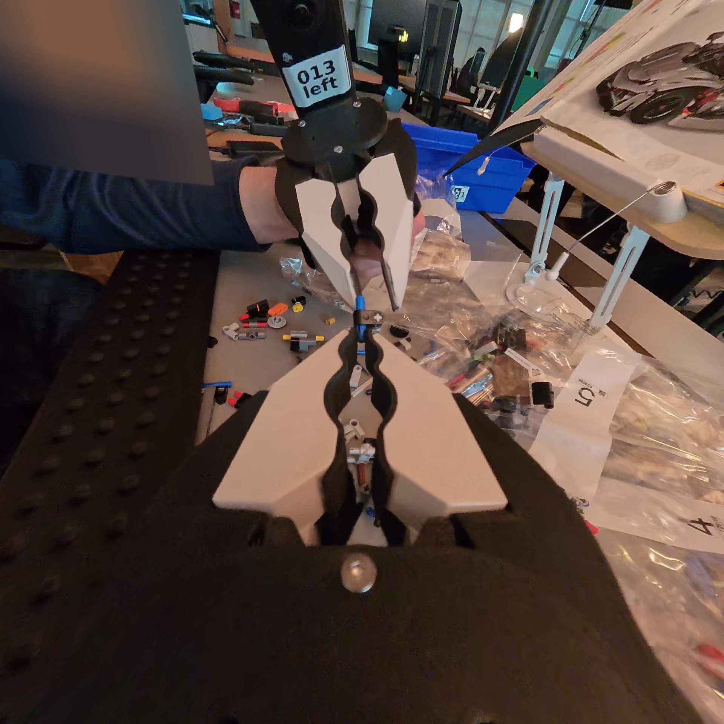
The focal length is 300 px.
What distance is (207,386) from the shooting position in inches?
9.95

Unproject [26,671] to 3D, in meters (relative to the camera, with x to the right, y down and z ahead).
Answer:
(-0.137, 0.126, 0.124)

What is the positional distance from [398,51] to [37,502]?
16.603ft

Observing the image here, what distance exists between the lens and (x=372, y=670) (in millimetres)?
40

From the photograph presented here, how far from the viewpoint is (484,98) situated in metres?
2.792

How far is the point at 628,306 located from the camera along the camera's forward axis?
0.471 meters

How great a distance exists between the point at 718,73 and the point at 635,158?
8.4cm

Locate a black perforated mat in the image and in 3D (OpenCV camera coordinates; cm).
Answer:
[117,352], at (-19.2, -0.7, 23.9)

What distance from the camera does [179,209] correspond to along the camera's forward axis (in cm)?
29.9

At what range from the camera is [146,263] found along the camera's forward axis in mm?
322

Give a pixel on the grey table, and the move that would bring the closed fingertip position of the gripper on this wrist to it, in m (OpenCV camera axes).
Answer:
[250,282], offset (-0.133, -0.080, 0.210)

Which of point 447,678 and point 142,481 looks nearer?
point 447,678

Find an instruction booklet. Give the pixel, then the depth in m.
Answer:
(646,98), 0.276 m

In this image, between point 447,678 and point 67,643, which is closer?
point 447,678

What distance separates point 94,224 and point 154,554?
37.8 cm

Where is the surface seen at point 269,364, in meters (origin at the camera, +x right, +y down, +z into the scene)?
(-0.087, 0.002, 0.283)

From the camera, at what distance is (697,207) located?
8.69 inches

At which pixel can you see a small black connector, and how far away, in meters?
(369, 316), 0.156 meters

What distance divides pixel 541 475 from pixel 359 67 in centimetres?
226.4

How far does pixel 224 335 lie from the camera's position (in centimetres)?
29.8
